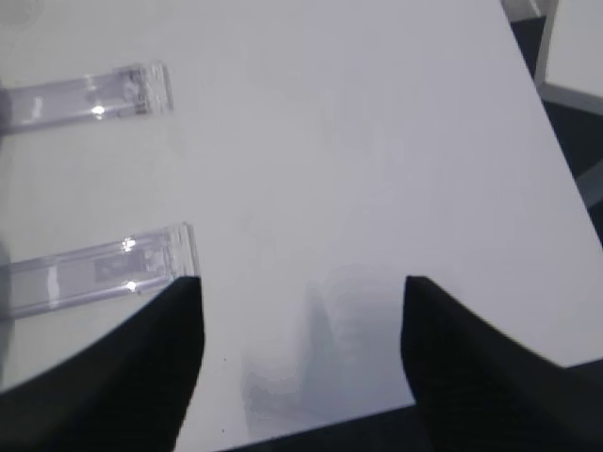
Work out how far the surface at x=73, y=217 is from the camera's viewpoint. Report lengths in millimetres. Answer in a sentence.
From the lens, the surface at x=73, y=217 is about 300mm away.

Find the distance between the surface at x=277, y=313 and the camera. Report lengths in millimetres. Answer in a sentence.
In this image, the depth of the surface at x=277, y=313 is roughly 287mm.

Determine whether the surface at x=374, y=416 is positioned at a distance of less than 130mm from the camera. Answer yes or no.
no

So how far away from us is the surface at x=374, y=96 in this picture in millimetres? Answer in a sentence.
The z-distance from the camera to the surface at x=374, y=96 is 343mm.

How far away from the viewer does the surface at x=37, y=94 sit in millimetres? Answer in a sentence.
Relative to the camera, the surface at x=37, y=94 sits at a depth of 327mm.

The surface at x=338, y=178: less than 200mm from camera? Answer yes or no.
no

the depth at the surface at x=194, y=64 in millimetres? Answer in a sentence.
The z-distance from the camera to the surface at x=194, y=64 is 344mm.

